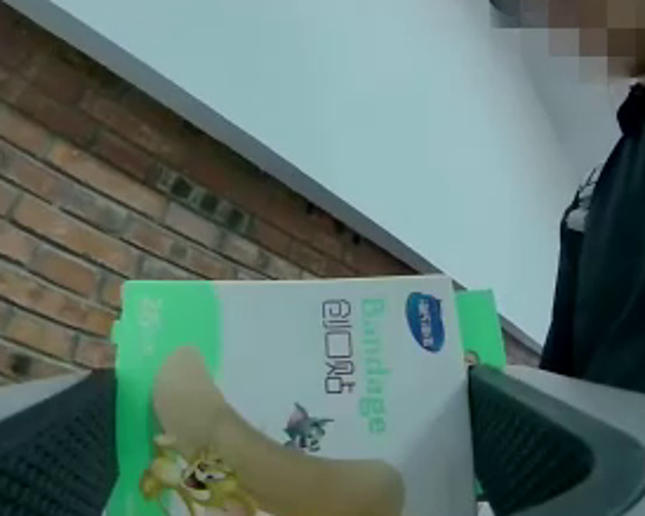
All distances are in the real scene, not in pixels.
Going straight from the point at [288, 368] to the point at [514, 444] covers 62 mm.
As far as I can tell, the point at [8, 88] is 441 mm from the camera.
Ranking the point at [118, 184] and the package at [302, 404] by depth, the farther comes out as the point at [118, 184].
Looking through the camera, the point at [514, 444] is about 81 mm away.
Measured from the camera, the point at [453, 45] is 1269 mm away.
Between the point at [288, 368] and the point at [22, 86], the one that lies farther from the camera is the point at [22, 86].
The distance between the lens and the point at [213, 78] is 563 mm.
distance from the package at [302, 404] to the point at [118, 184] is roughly 640 mm
